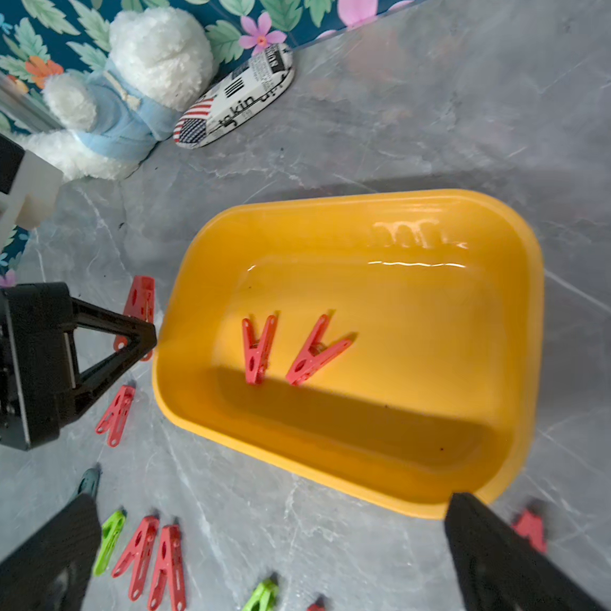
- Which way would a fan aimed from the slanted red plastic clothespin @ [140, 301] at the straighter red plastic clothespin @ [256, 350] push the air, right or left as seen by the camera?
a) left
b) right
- b) right
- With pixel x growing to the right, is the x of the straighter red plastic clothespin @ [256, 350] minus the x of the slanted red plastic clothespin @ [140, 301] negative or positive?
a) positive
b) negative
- a) positive
